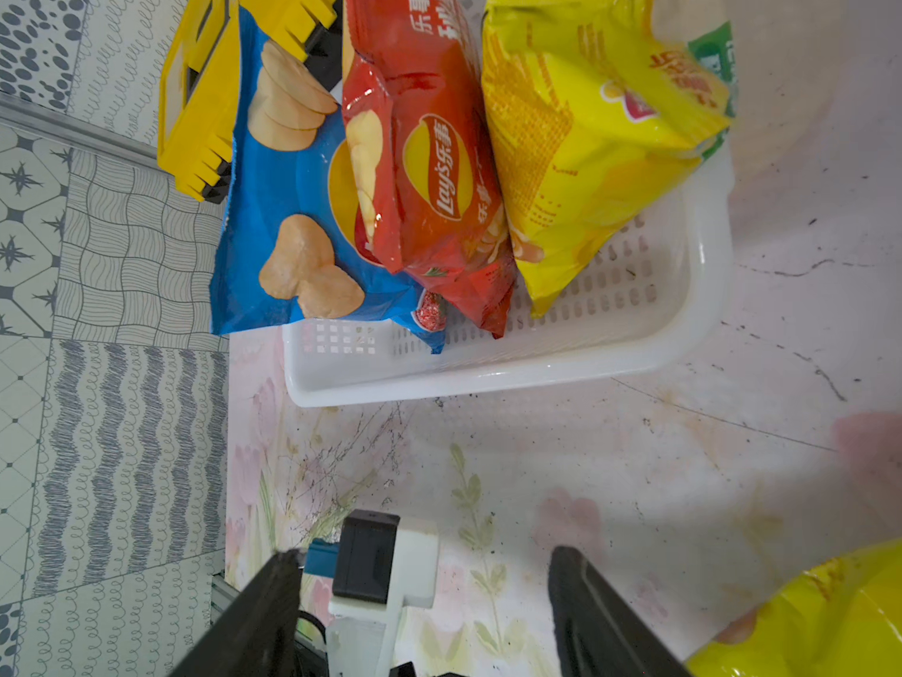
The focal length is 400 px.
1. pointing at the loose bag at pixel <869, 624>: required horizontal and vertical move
Jog 16.4 centimeters to the right and 6.2 centimeters down.
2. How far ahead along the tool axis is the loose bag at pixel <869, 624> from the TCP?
Around 2.5 centimeters to go.
